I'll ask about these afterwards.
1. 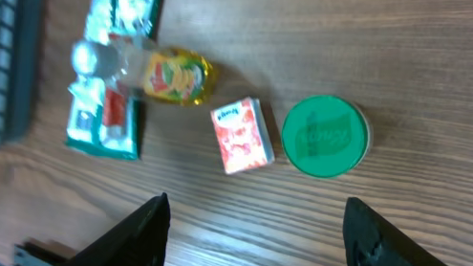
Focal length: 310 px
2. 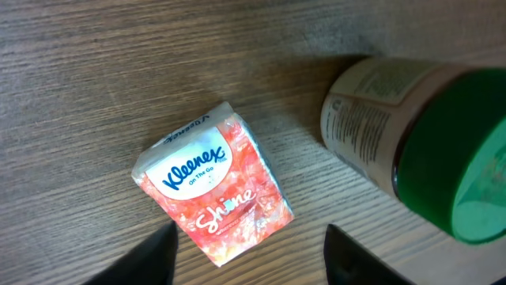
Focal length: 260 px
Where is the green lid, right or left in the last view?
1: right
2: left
1
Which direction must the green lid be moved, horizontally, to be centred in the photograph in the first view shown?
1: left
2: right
1
